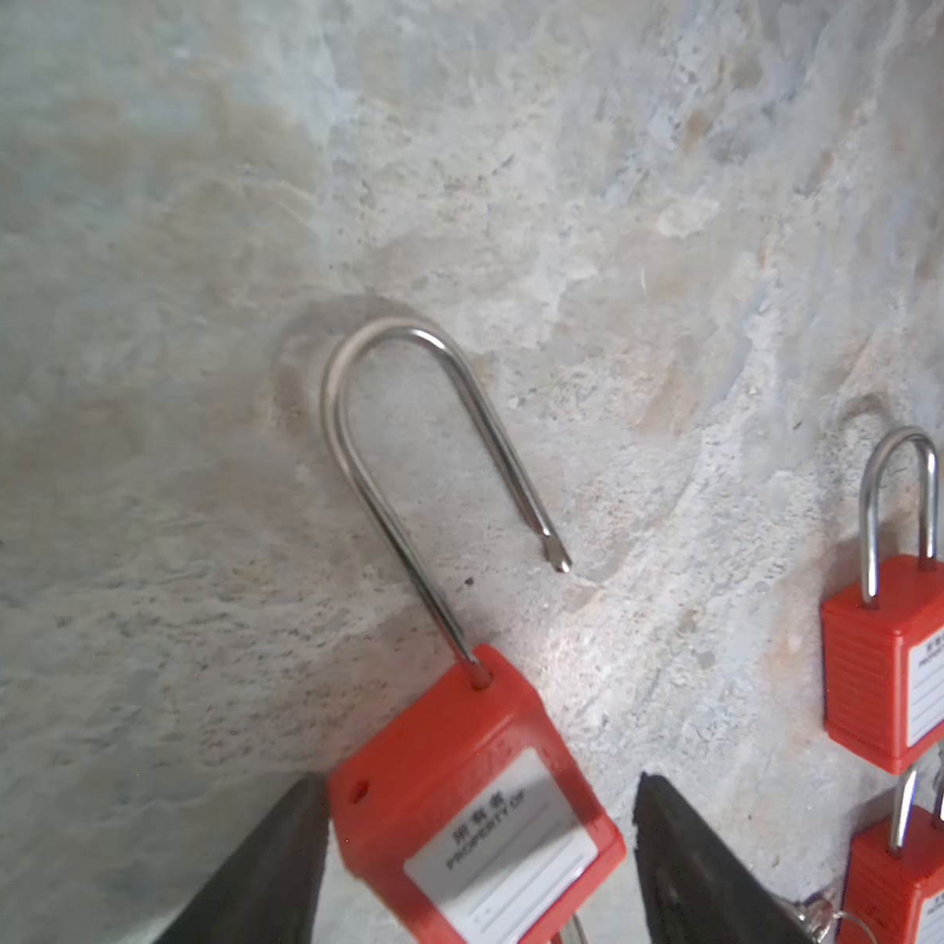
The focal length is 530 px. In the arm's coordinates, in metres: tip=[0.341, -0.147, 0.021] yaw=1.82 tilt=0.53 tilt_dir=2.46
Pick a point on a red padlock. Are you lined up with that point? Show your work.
Red padlock: at (473, 817)
Where the gripper would land: (477, 806)
Gap right in the image ~ -0.006 m
Gap up in the image ~ 0.007 m, ignoring height (the point only appears below the landing spot because of the viewpoint)
Image right, in the arm's axes = (cos(yaw), sin(yaw)) = (cos(1.82), sin(1.82)) = (-0.247, 0.969)
Image up, in the arm's axes = (-sin(yaw), cos(yaw)) = (-0.969, -0.247)
Move = gap right * image right + gap up * image up = -0.006 * (-0.247, 0.969) + 0.007 * (-0.969, -0.247) = (-0.005, -0.008) m
Goal = tip + move = (0.341, -0.147) + (-0.005, -0.008) = (0.336, -0.155) m
Length of the move = sqrt((-0.005)**2 + (-0.008)**2) = 0.009 m
Lined up (within 0.02 m)? 0.009 < 0.02, so yes
